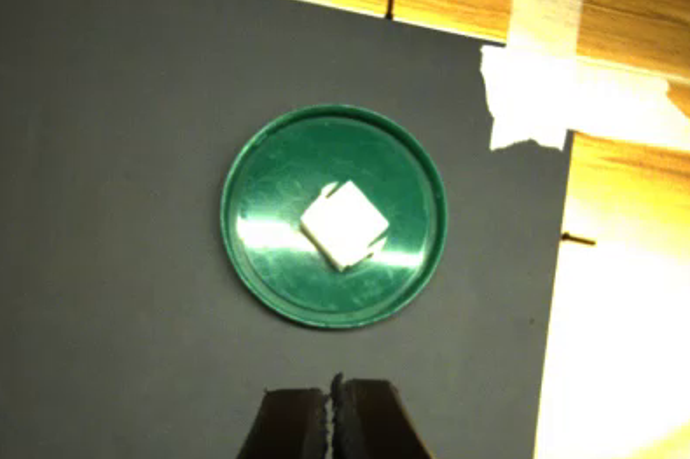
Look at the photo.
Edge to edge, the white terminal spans 20 millimetres.
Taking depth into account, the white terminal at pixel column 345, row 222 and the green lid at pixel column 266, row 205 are 24 millimetres apart.
